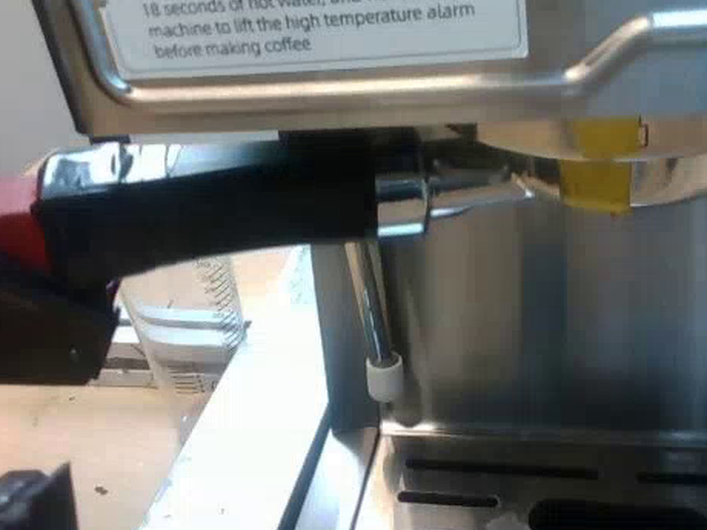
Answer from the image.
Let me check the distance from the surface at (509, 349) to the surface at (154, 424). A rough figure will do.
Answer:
0.21 m
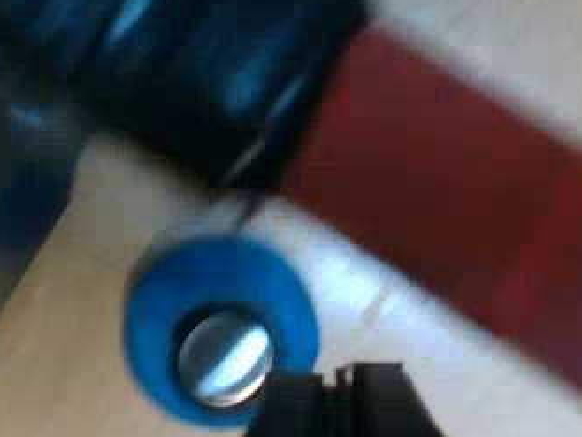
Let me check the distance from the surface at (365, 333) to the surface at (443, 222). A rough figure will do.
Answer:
0.20 m
